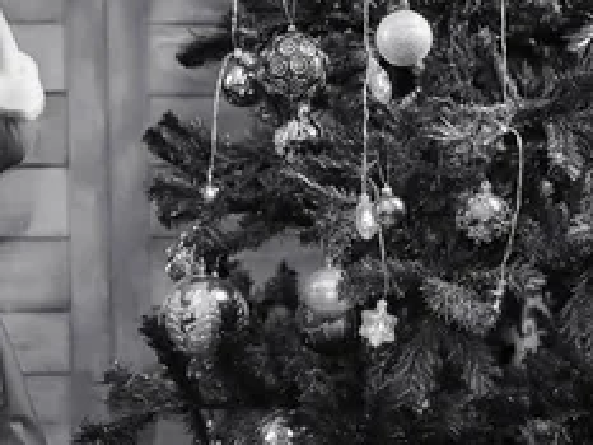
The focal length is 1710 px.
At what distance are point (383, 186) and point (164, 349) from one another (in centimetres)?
37

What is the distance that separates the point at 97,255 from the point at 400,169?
1.04 m

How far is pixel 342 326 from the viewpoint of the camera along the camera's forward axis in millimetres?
2217

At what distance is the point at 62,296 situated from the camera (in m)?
3.11

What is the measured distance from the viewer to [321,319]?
7.24ft

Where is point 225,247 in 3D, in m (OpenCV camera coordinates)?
(-0.10, 0.03, 2.35)

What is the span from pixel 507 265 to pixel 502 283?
0.12ft

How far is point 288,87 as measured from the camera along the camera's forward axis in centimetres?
220

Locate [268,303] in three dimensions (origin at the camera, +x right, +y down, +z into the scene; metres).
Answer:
(-0.04, 0.12, 2.50)

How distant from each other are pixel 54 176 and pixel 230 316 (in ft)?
3.13

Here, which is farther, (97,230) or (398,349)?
(97,230)

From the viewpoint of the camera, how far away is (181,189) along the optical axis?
2377mm

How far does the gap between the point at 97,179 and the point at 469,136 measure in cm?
111

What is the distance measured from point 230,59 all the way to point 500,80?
1.20 ft

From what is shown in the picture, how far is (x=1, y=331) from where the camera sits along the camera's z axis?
2.14 meters

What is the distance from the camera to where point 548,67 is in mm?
2330

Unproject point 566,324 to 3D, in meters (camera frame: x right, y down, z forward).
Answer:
(0.34, 0.13, 2.21)

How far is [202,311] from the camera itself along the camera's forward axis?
7.29 feet

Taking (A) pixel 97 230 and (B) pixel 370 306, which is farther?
(A) pixel 97 230

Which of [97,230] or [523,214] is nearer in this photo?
[523,214]

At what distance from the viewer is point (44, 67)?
3084mm
